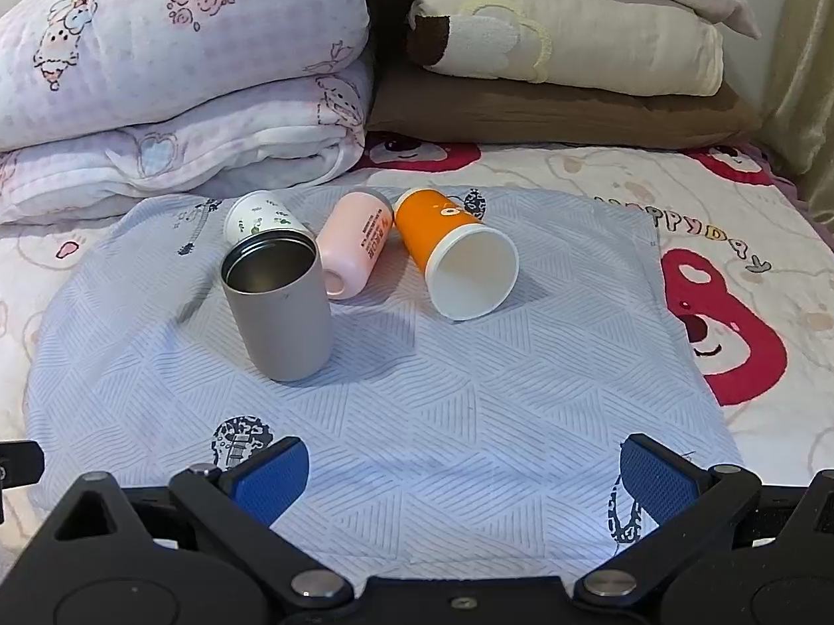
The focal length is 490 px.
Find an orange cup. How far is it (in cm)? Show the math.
Location: (470, 265)
Edge pixels: (417, 266), (495, 229)
Size in the image = sqrt((495 - 417)^2 + (266 - 229)^2) = 86 px
True size: about 7.3 cm
Distance from the camera = focal length * true size / size in the image = 490 * 7.3 / 86 = 41.6 cm
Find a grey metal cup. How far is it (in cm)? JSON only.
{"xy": [271, 274], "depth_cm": 35.7}
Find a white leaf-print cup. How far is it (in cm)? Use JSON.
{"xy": [260, 211], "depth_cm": 44.9}
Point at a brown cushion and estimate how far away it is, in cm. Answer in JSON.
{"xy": [418, 103], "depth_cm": 65.3}
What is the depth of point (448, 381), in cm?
39.3
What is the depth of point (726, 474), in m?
0.088
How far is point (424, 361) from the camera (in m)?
0.405
